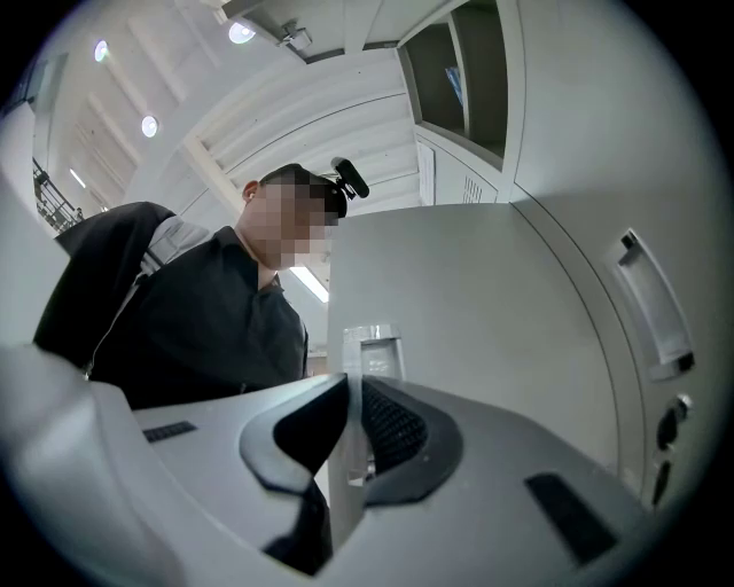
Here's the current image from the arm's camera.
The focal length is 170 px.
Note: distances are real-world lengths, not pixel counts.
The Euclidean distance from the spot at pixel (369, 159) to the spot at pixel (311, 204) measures 158.8 centimeters.
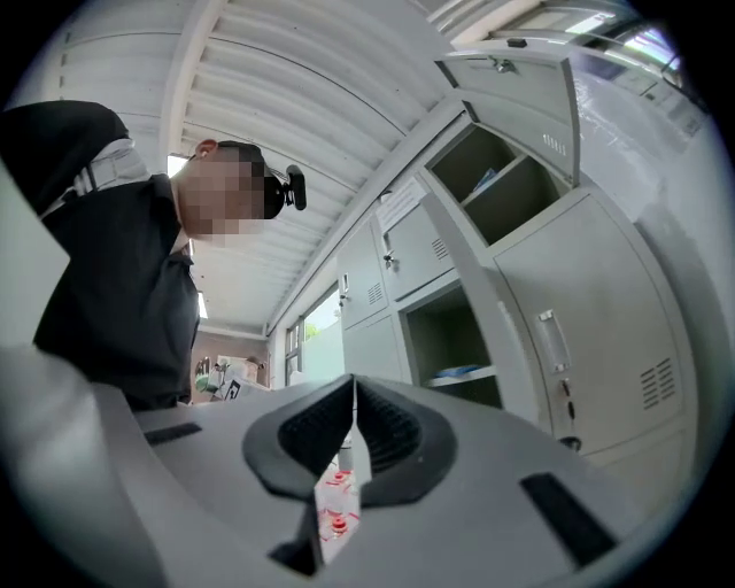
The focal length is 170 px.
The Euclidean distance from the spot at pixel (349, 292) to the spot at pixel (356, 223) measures 131.2 centimeters.
